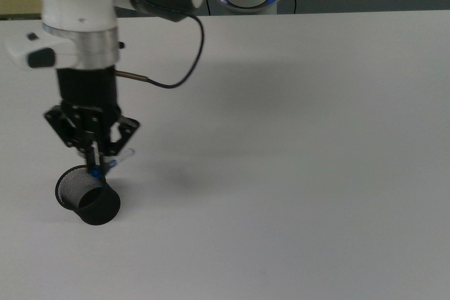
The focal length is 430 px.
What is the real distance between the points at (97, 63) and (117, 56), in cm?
3.3
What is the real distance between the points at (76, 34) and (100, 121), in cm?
13.3
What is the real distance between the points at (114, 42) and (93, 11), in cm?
4.9
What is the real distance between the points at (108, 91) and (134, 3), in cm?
12.2
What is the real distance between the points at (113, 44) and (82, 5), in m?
0.060
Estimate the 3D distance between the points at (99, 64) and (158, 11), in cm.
11.0
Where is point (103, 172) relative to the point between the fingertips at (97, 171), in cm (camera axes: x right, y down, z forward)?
1.4, 0.1, -1.2
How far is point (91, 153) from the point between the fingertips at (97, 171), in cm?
3.3
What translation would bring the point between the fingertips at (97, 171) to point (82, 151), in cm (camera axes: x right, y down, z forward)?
-0.9, -3.0, -3.3
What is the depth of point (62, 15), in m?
0.494
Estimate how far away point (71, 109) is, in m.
0.597
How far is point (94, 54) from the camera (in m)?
0.526
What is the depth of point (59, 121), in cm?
61.5
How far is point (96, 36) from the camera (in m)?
0.516
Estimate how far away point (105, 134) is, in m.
0.629
